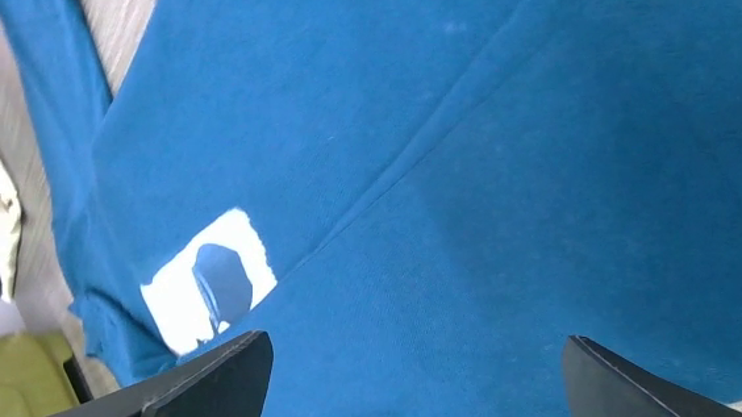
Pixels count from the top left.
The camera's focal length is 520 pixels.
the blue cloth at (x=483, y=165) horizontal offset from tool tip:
2.5cm to the right
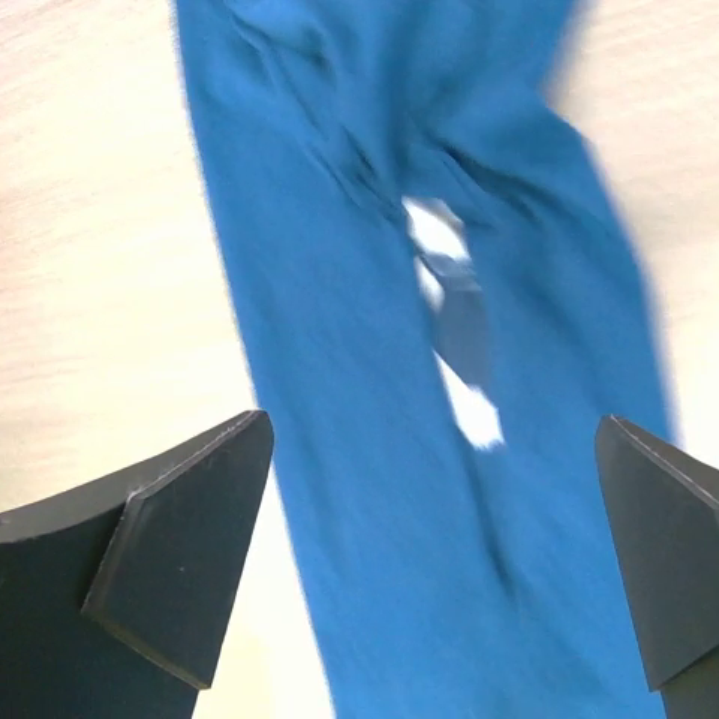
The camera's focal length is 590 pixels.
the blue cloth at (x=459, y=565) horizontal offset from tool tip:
1.3cm to the right
